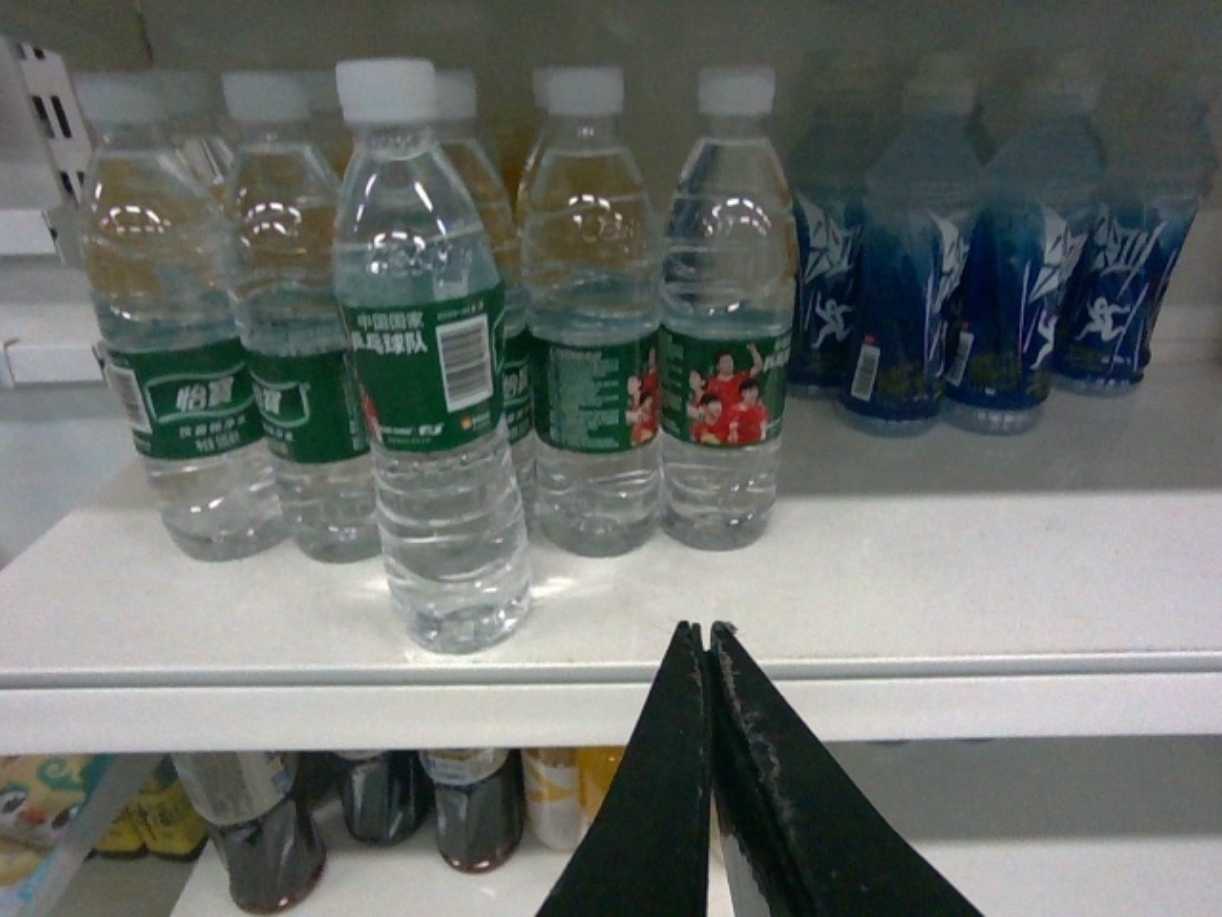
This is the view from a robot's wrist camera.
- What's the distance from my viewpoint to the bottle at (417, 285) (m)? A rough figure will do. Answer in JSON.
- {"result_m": 0.26}
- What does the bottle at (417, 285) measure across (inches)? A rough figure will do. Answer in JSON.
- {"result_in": 2}
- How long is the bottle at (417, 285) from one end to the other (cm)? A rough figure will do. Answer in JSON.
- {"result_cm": 23}
